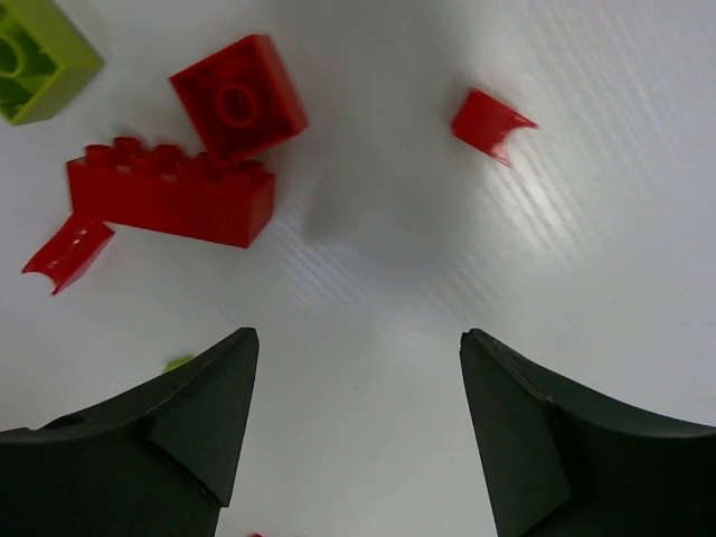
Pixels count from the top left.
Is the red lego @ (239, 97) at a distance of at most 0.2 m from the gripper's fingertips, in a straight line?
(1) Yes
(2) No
(1) Yes

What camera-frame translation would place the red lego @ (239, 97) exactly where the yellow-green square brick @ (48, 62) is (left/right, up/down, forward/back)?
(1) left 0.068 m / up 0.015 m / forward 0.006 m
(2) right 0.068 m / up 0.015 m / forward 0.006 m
(1) left 0.068 m / up 0.015 m / forward 0.006 m

